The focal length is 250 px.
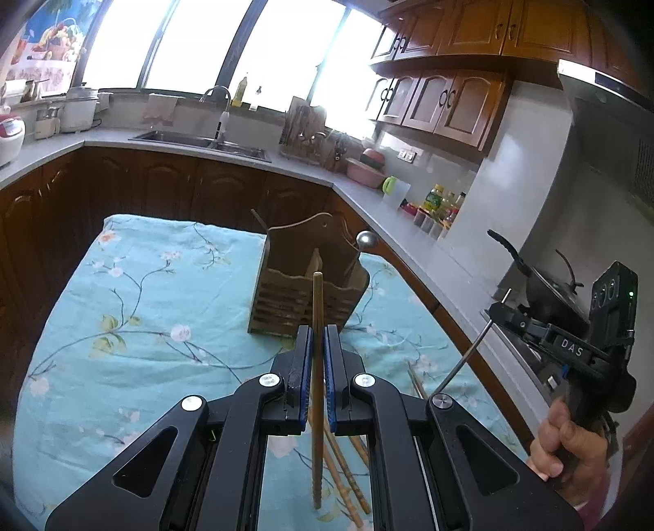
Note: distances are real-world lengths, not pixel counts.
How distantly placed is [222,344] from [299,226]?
0.20 metres

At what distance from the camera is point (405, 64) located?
1.07 metres

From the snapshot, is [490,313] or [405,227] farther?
[405,227]

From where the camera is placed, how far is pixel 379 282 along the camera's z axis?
24.98 inches

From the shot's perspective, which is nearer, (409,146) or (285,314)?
(285,314)

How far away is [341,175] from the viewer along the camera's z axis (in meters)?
1.63

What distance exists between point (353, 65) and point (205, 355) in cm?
215.2

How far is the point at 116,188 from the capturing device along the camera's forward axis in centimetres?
95.7

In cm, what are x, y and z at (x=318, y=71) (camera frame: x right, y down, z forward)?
(2.5, -149.4, 148.6)

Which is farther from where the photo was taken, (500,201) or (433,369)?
(500,201)

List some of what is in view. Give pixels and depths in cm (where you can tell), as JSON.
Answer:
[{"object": "teal floral cloth", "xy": [143, 327], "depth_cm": 28.4}, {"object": "slatted wooden utensil holder", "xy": [303, 294], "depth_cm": 33.5}, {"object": "sink", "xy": [204, 141]}, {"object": "black wok", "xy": [548, 294]}, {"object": "spoon", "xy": [367, 239], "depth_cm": 38.4}]

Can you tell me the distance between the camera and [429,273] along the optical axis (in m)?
0.68

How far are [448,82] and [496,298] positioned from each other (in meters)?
1.04

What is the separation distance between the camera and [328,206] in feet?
4.36

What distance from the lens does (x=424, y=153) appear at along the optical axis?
141.1cm

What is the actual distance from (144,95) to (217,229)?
4.974 feet

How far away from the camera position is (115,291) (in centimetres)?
30.4

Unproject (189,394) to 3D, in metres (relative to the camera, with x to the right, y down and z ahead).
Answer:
(-0.147, 0.147, 0.241)
